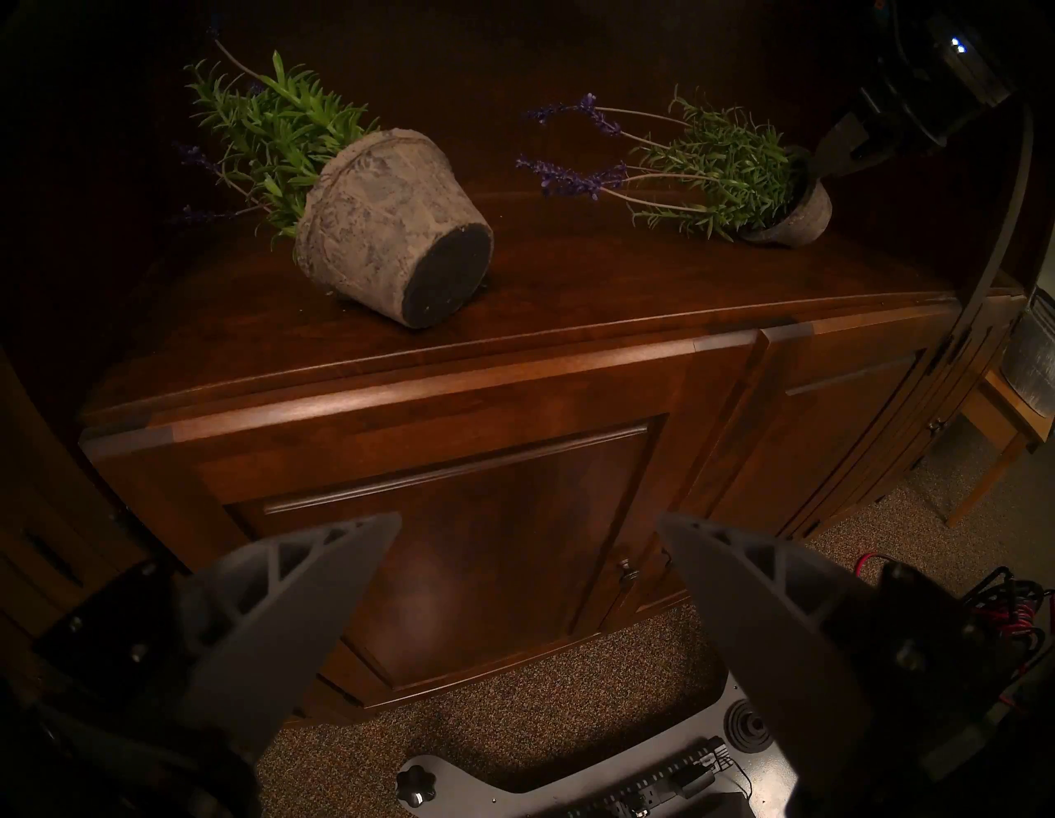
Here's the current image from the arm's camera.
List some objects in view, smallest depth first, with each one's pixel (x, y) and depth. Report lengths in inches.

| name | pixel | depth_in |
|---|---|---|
| potted lavender plant | [382, 219] | 6.6 |
| brown wooden cabinet | [531, 444] | 10.5 |
| potted lavender plant | [753, 188] | 12.1 |

